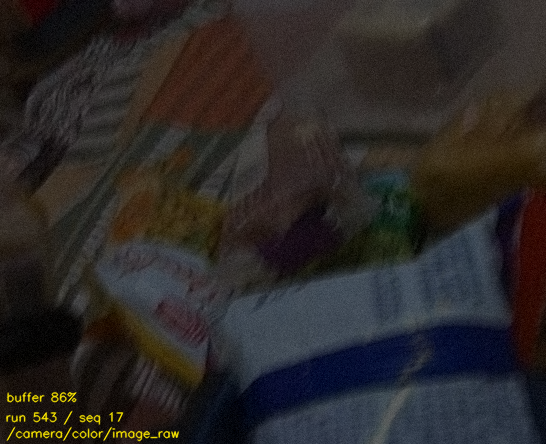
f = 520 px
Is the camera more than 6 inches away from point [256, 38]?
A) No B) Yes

B

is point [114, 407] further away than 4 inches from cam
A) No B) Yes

B

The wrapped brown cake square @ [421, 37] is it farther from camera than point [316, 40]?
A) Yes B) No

B

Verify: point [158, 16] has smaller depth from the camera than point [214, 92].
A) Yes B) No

B

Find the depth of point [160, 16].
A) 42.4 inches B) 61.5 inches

A

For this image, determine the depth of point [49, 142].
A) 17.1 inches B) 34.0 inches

B

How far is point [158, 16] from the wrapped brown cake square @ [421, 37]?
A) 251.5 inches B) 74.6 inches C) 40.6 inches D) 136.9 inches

C

